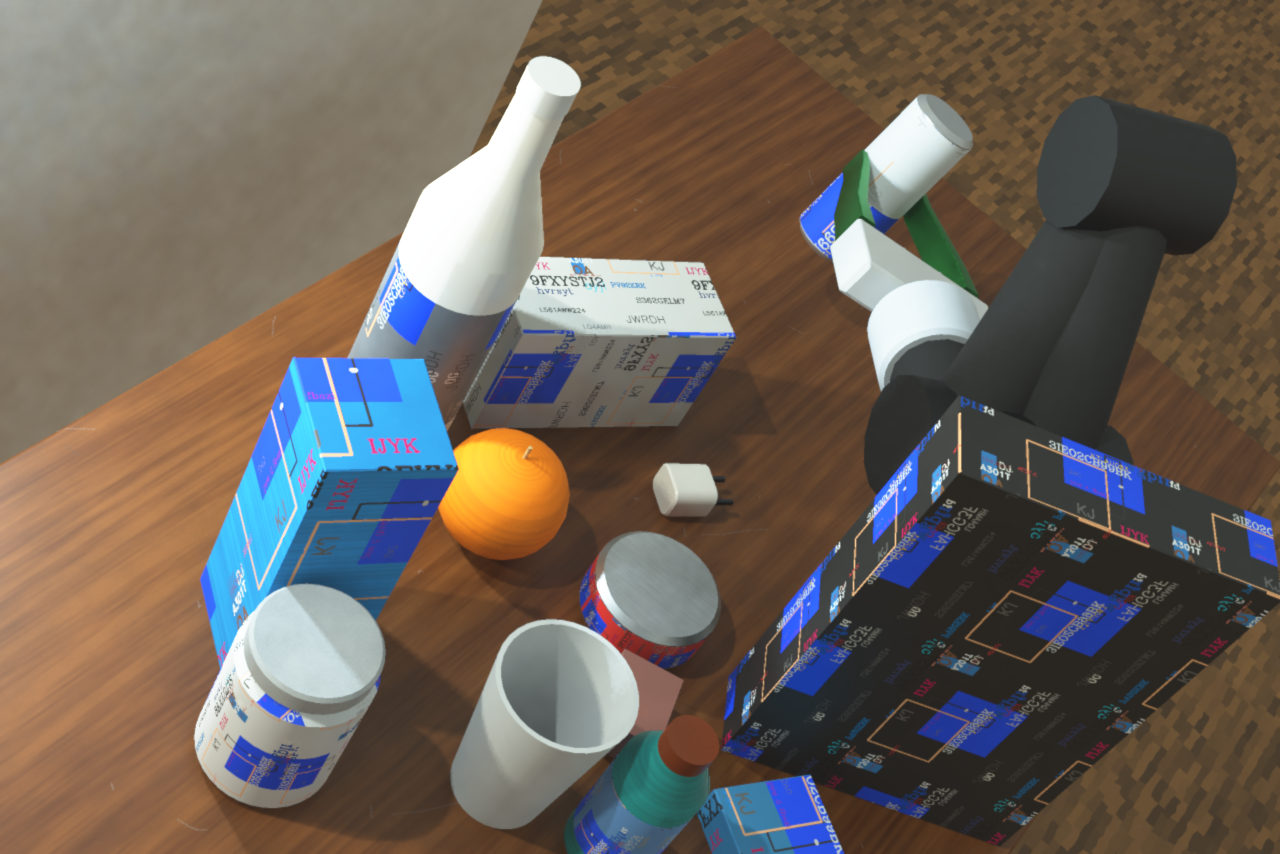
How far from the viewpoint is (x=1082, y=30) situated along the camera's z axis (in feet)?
11.47

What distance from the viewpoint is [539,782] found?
101.2 cm

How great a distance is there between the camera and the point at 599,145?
4.857 feet

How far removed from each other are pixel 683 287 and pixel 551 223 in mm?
176

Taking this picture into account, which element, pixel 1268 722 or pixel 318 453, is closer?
pixel 318 453

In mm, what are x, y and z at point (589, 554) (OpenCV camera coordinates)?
(-32, 81, 1216)

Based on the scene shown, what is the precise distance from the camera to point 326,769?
100.3cm

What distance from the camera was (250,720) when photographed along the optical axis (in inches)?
37.62

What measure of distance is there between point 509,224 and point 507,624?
25.3 centimetres

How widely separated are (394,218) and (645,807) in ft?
3.38

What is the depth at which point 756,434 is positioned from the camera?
1.35 metres

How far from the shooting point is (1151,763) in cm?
238.7

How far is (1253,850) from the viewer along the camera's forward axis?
2364 millimetres

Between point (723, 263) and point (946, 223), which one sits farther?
point (946, 223)

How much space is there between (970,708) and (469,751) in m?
0.29

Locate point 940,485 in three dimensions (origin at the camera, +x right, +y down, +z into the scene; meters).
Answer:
(0.155, 0.030, 0.980)

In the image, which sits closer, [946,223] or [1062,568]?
[1062,568]
